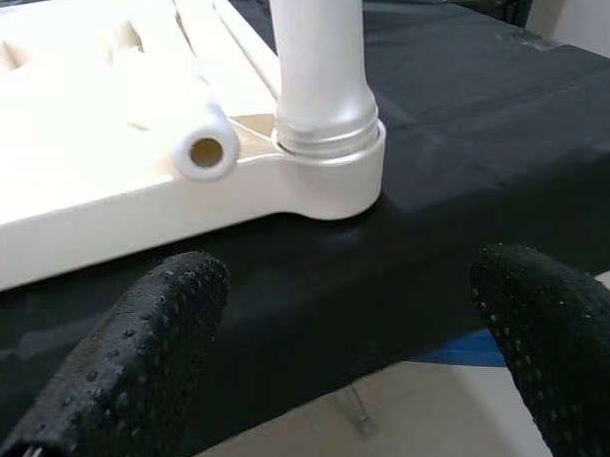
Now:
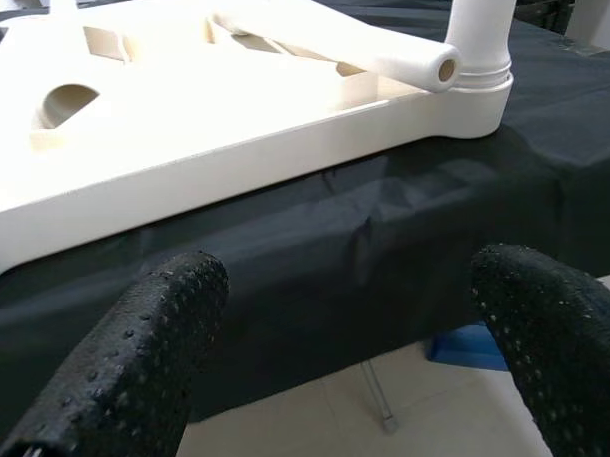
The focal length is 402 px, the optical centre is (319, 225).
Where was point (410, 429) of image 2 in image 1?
[388, 431]
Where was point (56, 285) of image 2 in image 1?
out of view
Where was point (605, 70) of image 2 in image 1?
[563, 66]
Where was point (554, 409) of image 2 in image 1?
on the gripper
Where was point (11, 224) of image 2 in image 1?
out of view
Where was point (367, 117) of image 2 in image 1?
hidden
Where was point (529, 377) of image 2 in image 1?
on the gripper
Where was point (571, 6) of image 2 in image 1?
out of view
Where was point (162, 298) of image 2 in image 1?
on the gripper
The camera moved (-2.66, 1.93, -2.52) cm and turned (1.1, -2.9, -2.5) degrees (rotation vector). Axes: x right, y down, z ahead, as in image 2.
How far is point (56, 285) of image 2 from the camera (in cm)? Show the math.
Same point in image 1: out of view, so can't triangulate
Depth by eye ≈ 20.7 cm
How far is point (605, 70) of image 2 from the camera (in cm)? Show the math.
Same point in image 1: (563, 66)
Lens distortion: small
Corrected for the turn = (563, 66) rotated by (-1.1, 2.9, 2.5) degrees = (597, 81)
Parallax in y = 81 - 70 = 11 px
Pixels from centre = 81 - 225 = -144 px
Depth = (focal length × move down - pixels from centre × move ahead) / parallax = (402 × 1.93 - (-144) × (-2.52)) / 11 = (775.86 - 362.88) / 11 = 412.98 / 11 = 37.5 cm
